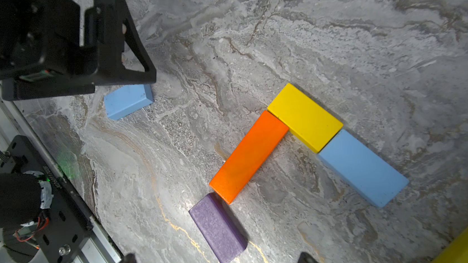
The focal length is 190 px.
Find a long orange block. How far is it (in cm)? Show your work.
Pixel: (267, 132)
Opposite edges: (219, 194), (277, 118)
Size in pixels = √((277 - 219)² + (194 - 118)²) = 96 px
True size ≈ 8.9 cm
Distance = focal length · true size / size in pixels = 190 · 8.9 / 96 = 17.6 cm
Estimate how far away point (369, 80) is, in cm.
17.5
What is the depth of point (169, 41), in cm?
23.8
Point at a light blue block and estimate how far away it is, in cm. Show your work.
Pixel: (367, 173)
Opposite edges: (349, 184), (374, 154)
Size in pixels = √((374 - 349)² + (184 - 154)²) = 39 px
True size ≈ 3.0 cm
Distance = focal length · true size / size in pixels = 190 · 3.0 / 39 = 14.6 cm
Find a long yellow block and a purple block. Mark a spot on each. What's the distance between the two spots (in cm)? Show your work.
Long yellow block: pixel (313, 125), depth ≈ 16.8 cm
Purple block: pixel (227, 243), depth ≈ 18.1 cm
Difference across the image ≈ 12.9 cm
Depth difference = 18.1 - 16.8 = 1.3 cm
Distance = √(difference across the image² + depth difference²) = √(12.9² + 1.3²) = 13.0 cm
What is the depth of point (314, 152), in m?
0.173
